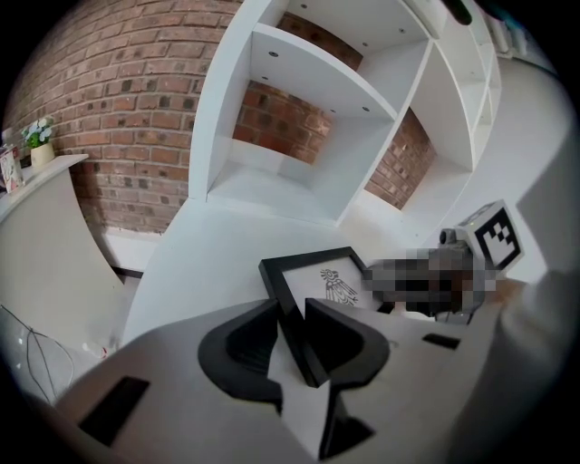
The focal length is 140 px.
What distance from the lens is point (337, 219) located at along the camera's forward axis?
11.56 inches

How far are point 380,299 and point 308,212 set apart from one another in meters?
0.199

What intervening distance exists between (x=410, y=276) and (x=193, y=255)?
9.20 inches

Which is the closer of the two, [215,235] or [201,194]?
[215,235]

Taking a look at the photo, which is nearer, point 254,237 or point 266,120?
point 254,237

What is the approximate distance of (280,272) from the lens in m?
0.133

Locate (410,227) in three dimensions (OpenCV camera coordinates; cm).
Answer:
(73.0, -1.9, 67.1)

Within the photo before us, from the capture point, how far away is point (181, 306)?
3.35 inches

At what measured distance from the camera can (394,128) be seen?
0.577 ft

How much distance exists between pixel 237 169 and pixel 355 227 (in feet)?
1.149

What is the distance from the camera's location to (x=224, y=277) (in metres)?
0.122

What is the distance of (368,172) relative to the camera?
228mm

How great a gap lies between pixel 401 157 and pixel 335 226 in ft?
2.322

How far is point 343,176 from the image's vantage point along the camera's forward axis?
0.289 m

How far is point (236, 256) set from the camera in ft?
0.478

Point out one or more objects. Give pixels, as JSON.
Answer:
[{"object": "brick wall", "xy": [119, 99]}]

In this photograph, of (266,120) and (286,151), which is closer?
(266,120)

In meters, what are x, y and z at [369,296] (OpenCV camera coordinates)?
(0.101, 0.084, 0.151)
